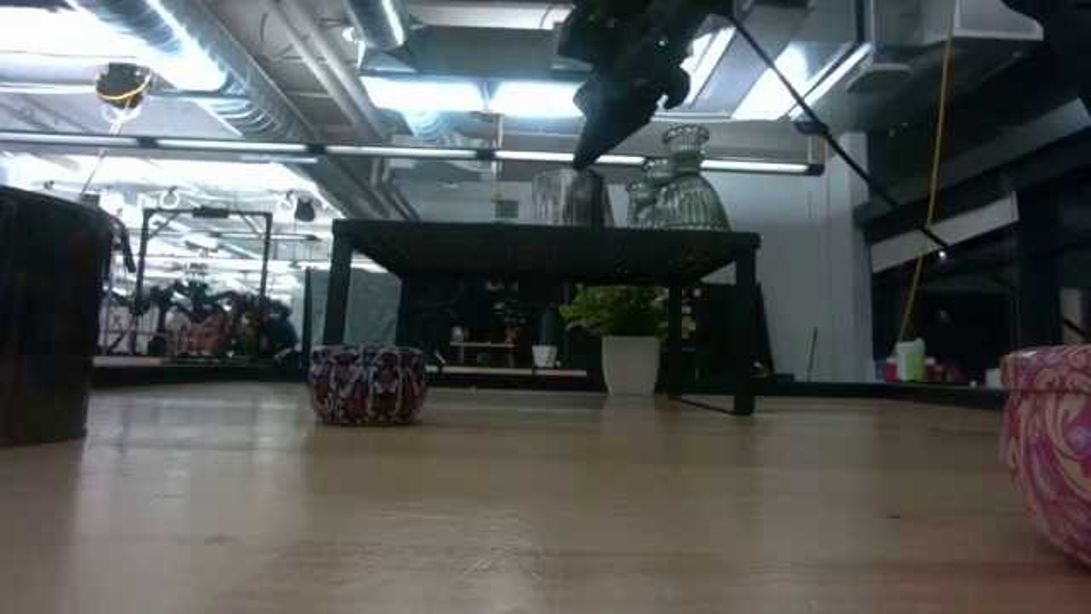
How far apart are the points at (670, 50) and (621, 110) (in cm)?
7.1
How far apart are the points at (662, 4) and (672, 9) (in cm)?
1.1
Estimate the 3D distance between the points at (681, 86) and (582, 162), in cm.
11.7
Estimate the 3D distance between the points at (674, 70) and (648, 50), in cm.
2.7
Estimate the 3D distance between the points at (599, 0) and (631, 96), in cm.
8.4
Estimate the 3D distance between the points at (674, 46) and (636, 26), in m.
0.040
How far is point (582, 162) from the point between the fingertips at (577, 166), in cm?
1.1
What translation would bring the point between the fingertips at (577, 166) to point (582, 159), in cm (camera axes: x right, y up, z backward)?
0.4, 0.4, 1.1
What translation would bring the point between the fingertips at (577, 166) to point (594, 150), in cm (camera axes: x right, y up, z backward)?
1.6, 1.1, 1.3
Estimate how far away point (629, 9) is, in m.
0.562
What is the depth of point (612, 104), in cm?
52.1
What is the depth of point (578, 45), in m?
0.507
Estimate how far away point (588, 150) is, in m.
0.533
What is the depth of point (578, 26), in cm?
50.2
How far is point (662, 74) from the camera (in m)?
0.456
